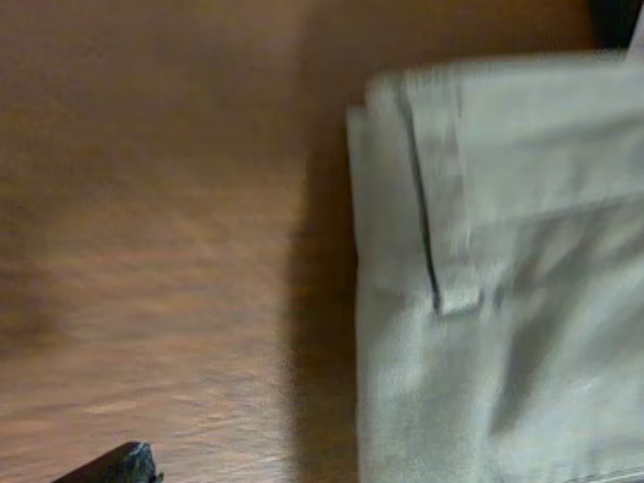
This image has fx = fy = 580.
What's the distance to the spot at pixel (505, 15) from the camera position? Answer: 17.8 cm.
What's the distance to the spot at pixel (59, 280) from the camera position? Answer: 13.2 cm.
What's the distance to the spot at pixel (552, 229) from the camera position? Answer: 15.6 cm.
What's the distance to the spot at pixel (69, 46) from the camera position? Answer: 13.4 cm.
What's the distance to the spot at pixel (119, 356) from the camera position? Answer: 13.6 cm.
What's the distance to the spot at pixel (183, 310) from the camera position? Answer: 14.1 cm.
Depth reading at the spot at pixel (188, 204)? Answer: 14.2 cm.
